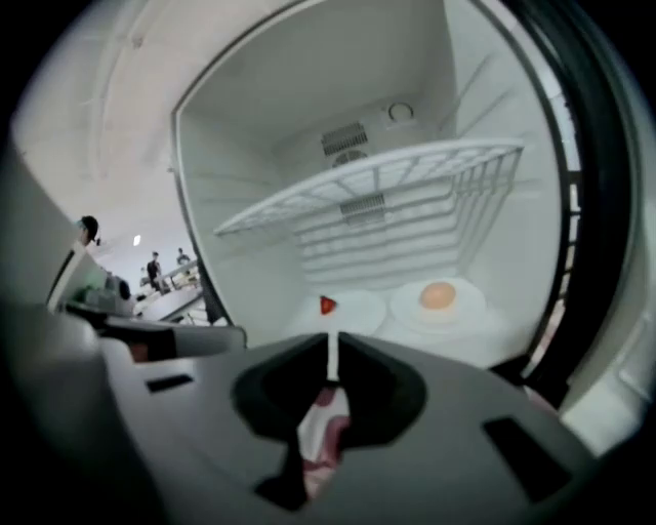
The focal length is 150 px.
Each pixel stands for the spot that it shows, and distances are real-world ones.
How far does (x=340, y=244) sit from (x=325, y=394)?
273 mm

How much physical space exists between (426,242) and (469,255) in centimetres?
8.4

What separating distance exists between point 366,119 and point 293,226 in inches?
10.58

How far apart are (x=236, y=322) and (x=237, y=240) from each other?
0.397 ft

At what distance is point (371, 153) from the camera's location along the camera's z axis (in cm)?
25.1

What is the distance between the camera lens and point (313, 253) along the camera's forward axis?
35.3 centimetres

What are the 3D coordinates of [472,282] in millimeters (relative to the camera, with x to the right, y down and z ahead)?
(242, 41, 209)

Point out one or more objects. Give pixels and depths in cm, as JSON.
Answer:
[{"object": "plate", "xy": [351, 308], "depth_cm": 29.3}]

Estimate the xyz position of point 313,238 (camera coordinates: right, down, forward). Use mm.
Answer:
(-40, -45, 340)

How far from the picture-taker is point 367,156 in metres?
0.254

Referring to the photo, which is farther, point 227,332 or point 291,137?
point 291,137

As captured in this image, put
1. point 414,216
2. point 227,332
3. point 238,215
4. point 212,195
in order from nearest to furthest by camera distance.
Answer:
point 227,332 → point 238,215 → point 212,195 → point 414,216

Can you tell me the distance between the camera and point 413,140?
0.726 feet

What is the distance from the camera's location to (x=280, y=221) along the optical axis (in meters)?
0.317

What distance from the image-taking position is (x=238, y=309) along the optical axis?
197mm

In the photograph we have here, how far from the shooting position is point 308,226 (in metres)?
0.335

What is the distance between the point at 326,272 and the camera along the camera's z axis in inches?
14.14

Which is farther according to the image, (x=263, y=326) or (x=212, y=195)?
(x=263, y=326)
